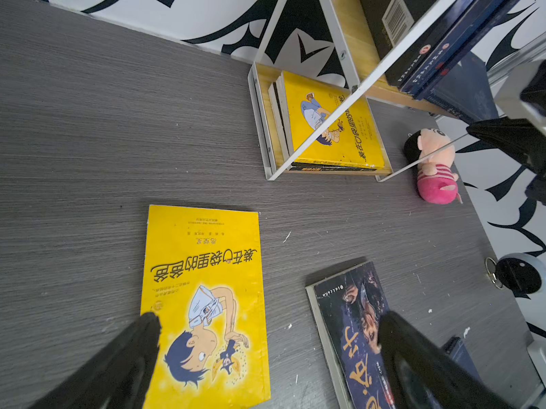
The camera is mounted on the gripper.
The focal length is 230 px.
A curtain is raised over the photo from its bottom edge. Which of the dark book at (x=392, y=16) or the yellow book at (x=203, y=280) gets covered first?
the yellow book
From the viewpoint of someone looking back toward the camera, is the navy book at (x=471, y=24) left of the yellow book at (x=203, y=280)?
yes
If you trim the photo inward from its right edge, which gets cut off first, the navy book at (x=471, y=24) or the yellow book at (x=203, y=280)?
the navy book
